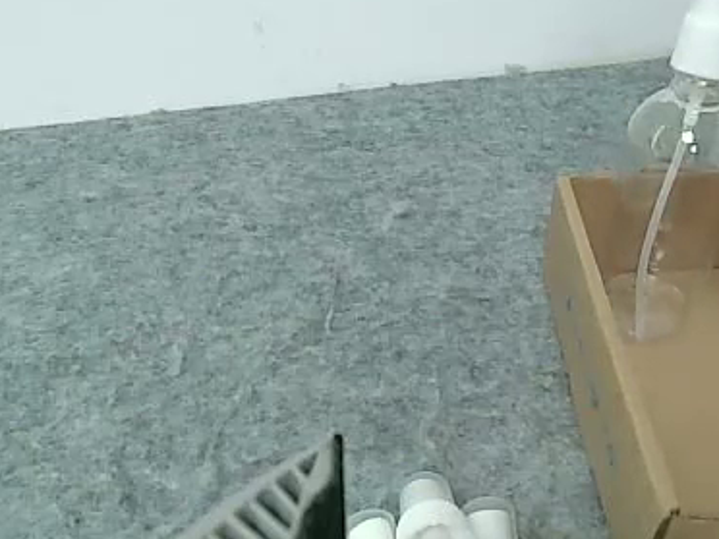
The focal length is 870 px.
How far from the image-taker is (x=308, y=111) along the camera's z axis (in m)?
0.532

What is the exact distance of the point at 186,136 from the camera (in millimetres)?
512

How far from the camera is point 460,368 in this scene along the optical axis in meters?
0.363

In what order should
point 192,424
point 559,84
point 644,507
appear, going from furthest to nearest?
point 559,84 → point 192,424 → point 644,507

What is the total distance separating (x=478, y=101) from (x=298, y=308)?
20.7 cm

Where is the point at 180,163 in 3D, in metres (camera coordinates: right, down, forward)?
(-0.097, -0.058, 0.492)

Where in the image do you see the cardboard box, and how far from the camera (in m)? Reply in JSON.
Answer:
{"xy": [602, 354], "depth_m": 0.296}

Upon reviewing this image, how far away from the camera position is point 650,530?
24.4 cm

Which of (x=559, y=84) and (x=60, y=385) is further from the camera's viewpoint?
(x=559, y=84)

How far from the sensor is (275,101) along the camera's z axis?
0.541m

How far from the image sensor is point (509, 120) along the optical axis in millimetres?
516

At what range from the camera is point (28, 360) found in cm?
38.0

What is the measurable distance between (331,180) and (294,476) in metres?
0.369

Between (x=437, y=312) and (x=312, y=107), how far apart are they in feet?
0.642

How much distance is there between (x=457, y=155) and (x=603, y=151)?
0.273 ft

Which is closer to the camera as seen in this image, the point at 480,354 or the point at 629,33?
the point at 480,354

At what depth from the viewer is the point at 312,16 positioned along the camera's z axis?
56.1 cm

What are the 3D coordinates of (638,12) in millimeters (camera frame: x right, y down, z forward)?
(187, -172, 581)
